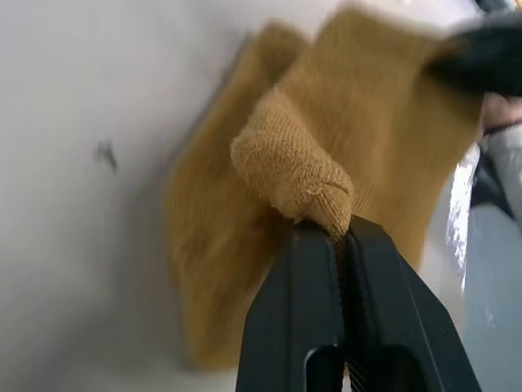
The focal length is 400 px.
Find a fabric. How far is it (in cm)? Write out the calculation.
Pixel: (340, 125)
Endpoints: (191, 144), (422, 248)
Apparent size = √((422 - 191)² + (248 - 144)²) = 253 px
Actual size ≈ 8.5 cm
Distance from the camera = focal length × actual size / apparent size = 400 × 8.5 / 253 = 13.4 cm
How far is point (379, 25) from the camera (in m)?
0.165
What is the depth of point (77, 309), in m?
0.099
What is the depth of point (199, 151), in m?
0.134
